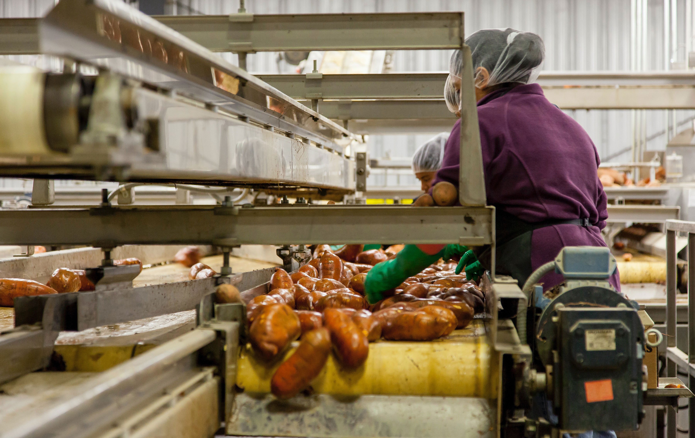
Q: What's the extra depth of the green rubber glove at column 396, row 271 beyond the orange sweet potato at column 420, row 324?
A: It's 0.22 meters deeper.
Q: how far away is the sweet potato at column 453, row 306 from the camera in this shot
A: It's 1.54 meters away.
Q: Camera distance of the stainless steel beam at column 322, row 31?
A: The stainless steel beam at column 322, row 31 sits about 1.51 meters away.
